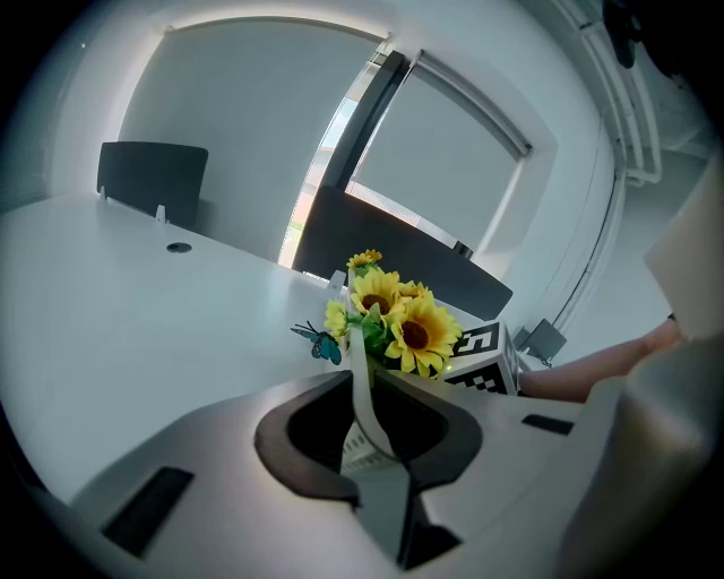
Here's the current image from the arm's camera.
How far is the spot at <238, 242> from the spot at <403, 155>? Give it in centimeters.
Around 71.6 cm.
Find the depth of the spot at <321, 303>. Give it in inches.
Depth: 15.6 in.
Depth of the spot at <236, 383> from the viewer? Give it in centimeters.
16.3 cm.
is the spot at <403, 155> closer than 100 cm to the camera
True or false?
True.
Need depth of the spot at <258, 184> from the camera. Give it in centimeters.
48.9 cm, roughly.
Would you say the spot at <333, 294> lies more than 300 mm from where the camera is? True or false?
True.
